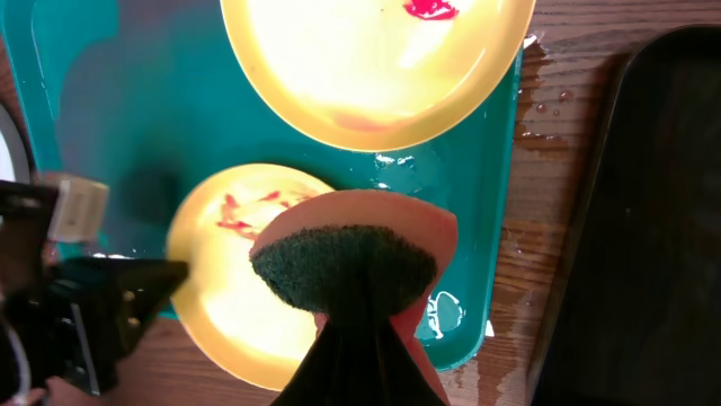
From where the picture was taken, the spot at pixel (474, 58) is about 0.219 meters away.
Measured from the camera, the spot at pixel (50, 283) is 0.214 meters away.
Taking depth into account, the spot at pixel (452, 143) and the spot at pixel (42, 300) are 0.265 meters apart.
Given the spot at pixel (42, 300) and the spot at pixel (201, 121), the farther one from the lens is the spot at pixel (201, 121).
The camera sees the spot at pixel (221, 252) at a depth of 0.314 meters.
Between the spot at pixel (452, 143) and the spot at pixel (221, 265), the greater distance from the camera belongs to the spot at pixel (221, 265).
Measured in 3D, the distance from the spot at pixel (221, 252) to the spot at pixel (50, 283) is 0.119 meters.
